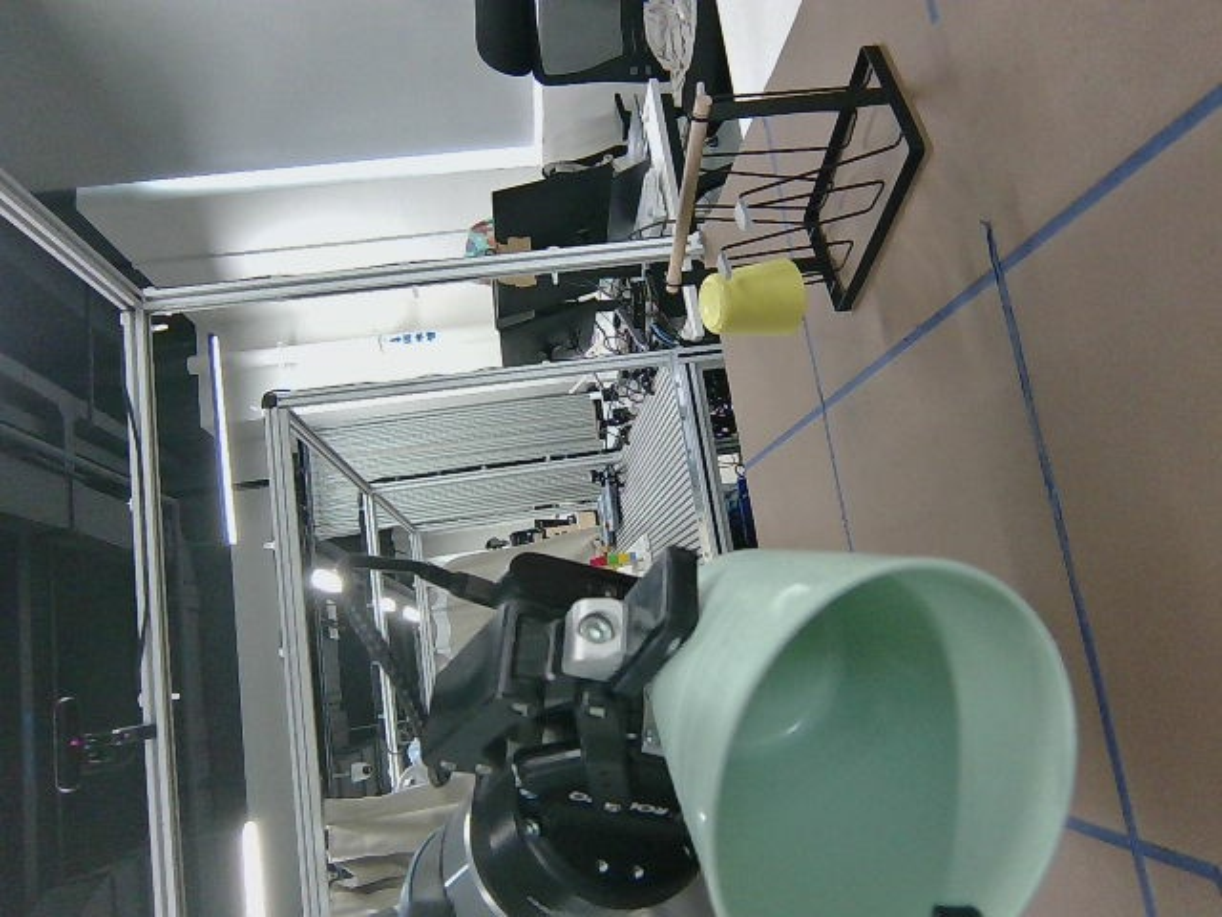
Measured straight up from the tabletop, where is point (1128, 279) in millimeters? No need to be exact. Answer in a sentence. Its height is 0 millimeters.
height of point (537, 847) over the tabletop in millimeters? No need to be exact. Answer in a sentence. It's 375 millimeters up.
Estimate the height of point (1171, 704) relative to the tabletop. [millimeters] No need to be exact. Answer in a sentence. It's 0 millimeters up.
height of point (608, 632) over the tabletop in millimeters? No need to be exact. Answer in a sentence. Its height is 343 millimeters.
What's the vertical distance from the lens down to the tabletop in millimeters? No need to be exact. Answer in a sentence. It's 360 millimeters up.
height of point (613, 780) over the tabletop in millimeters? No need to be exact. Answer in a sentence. Its height is 345 millimeters.
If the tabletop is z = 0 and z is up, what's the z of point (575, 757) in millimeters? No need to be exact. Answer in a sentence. It's 357 millimeters up.
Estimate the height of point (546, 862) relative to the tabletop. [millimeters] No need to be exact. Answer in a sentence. It's 372 millimeters up.
